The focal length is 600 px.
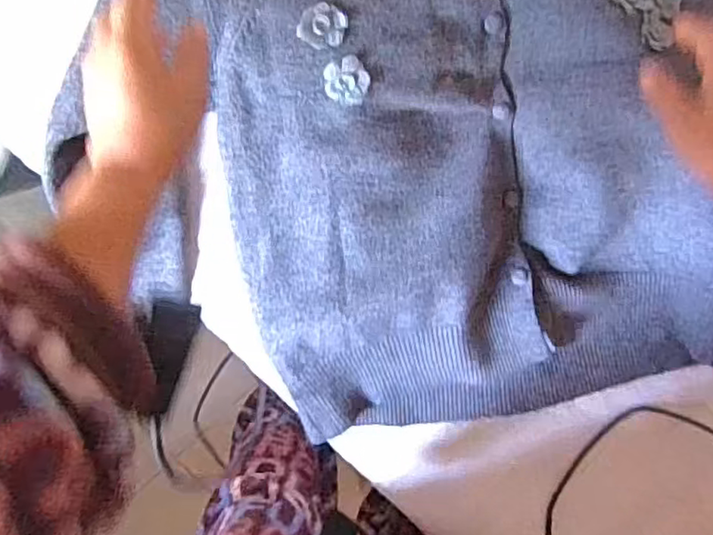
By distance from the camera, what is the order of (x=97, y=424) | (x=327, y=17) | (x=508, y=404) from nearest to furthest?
(x=97, y=424)
(x=327, y=17)
(x=508, y=404)

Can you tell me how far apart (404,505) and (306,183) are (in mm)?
361

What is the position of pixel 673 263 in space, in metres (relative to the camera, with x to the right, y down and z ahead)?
(0.311, -0.006, 0.579)

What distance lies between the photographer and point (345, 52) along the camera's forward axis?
0.491 metres

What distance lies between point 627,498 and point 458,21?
52.7 cm

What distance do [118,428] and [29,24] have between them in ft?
1.388

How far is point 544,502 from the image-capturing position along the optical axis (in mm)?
650

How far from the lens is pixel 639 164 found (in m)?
0.524

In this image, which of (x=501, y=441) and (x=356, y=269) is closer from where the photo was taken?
(x=356, y=269)

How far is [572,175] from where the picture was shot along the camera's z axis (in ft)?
1.764

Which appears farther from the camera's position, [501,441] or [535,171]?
[501,441]

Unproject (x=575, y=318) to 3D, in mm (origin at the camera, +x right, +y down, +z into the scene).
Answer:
(219, 48, 598)

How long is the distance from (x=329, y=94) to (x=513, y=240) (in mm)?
227

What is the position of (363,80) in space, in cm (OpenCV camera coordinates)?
(0.7, -15.9, 49.0)

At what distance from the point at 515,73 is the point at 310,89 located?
0.601 feet

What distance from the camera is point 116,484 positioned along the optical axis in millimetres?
322

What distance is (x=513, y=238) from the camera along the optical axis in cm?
57.7

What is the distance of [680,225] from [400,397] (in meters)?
0.315

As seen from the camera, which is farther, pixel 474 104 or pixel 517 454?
pixel 517 454

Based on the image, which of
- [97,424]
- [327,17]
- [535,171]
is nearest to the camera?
[97,424]

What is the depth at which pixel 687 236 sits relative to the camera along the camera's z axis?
1.818ft

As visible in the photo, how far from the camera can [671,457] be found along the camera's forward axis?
63.2 cm

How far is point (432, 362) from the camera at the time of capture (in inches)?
23.05
